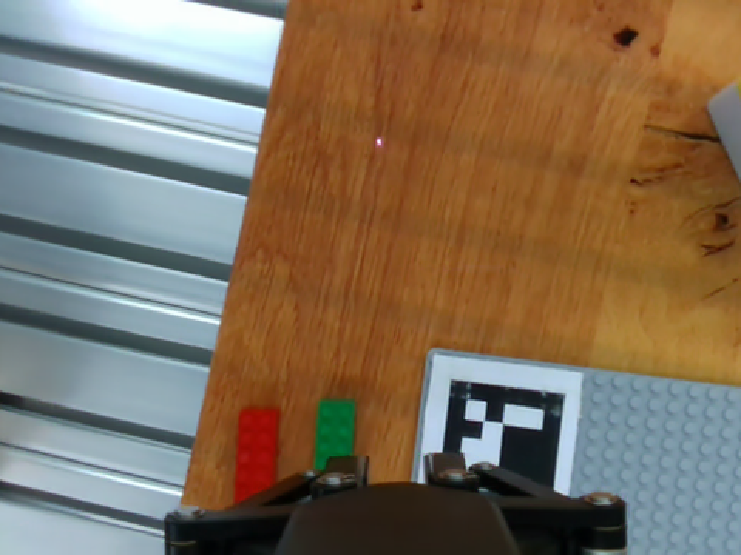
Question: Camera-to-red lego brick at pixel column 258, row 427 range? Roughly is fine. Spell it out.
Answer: three hundred four millimetres

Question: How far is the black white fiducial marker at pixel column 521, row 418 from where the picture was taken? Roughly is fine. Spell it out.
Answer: three hundred five millimetres

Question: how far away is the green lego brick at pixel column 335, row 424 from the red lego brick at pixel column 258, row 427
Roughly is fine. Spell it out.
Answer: thirty-four millimetres

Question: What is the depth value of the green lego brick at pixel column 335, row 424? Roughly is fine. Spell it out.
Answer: three hundred three millimetres

